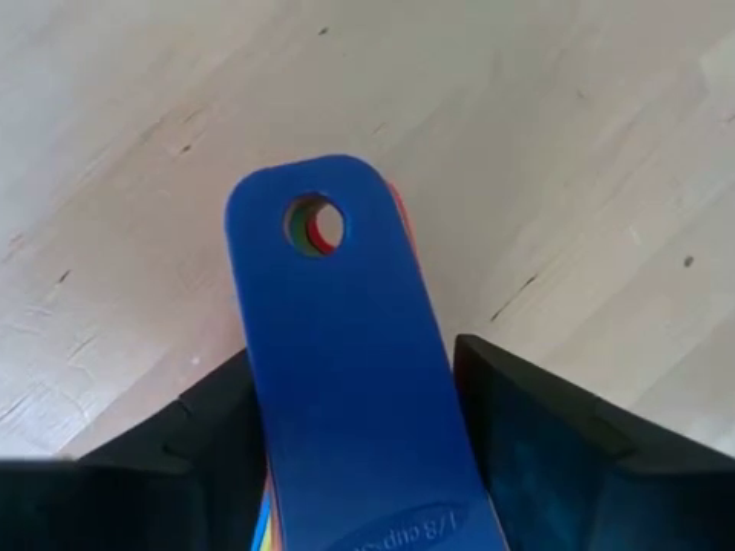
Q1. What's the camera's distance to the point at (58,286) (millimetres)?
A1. Around 113 millimetres.

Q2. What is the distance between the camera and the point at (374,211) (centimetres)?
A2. Around 9.0 centimetres.

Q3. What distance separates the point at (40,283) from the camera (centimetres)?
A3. Around 11.1 centimetres.

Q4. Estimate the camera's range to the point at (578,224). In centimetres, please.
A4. Around 16.6 centimetres.

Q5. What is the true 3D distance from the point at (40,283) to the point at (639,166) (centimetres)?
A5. Around 18.0 centimetres.

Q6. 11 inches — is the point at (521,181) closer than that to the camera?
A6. Yes.

